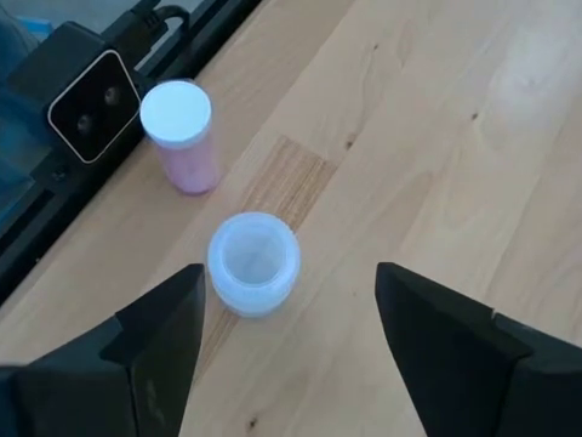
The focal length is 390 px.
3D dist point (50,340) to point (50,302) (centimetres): 1.7
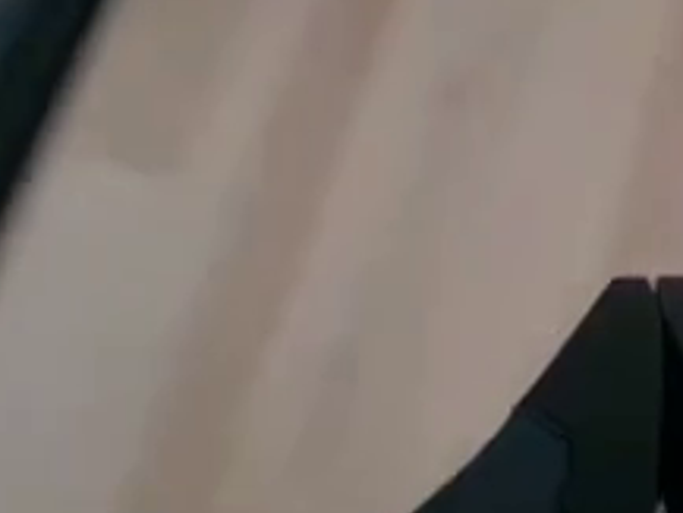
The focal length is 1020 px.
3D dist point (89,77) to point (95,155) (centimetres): 2.9
